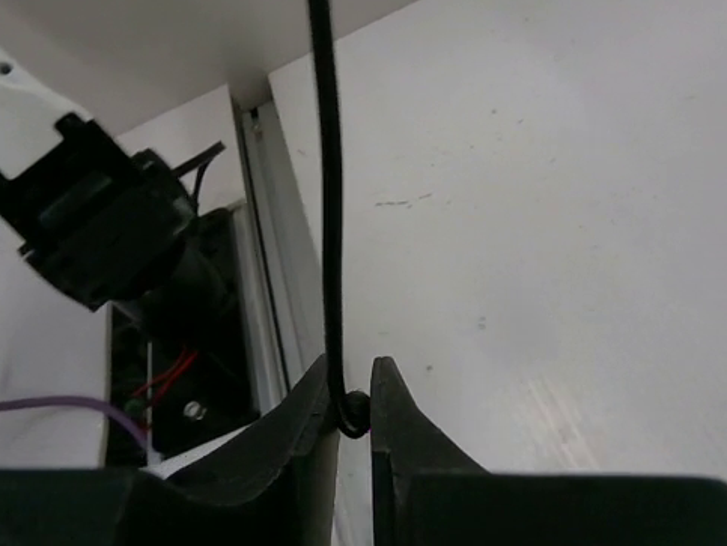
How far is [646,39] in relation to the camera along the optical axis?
1.421 feet

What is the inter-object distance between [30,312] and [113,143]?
0.263 meters

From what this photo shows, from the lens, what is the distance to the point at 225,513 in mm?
43

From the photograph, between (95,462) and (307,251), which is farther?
(307,251)

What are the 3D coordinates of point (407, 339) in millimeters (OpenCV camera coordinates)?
(26, 39, 346)

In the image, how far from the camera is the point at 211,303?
1.273 ft

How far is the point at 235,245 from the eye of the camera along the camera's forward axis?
0.448 metres

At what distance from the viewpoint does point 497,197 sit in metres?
0.389

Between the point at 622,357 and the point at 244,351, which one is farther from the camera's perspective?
the point at 244,351

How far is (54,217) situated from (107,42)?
324mm

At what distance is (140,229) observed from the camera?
316mm

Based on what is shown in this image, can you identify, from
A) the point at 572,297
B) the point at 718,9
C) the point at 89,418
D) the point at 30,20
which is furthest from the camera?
the point at 30,20

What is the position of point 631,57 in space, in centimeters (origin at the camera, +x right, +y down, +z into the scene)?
(19.4, -15.6, 42.6)

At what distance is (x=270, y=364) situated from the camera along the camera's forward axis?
0.370 meters

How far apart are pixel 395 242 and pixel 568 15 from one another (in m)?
0.257

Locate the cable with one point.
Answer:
(331, 167)

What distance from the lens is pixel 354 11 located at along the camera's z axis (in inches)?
22.95

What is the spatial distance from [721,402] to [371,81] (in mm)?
387
